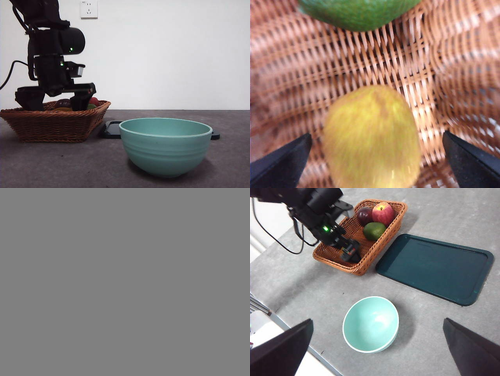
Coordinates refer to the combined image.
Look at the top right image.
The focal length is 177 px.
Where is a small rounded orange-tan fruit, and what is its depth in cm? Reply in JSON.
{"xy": [373, 137], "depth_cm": 9.0}
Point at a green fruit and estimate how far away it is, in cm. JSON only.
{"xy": [357, 12], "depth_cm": 9.1}
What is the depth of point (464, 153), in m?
0.095
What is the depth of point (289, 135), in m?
0.139
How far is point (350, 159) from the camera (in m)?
0.090
